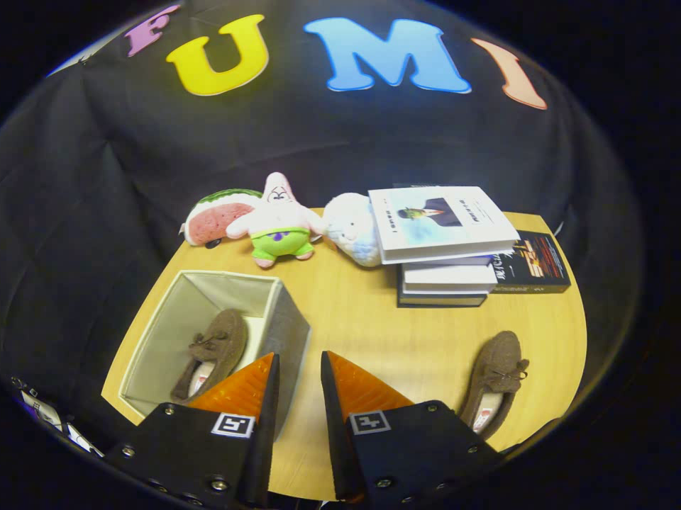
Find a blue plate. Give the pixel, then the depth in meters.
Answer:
Blue plate not found.
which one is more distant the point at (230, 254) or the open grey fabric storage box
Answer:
point at (230, 254)
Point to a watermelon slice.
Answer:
(216, 216)
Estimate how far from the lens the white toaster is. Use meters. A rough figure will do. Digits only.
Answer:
No white toaster in view.
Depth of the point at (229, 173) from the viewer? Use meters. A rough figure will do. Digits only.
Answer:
0.64
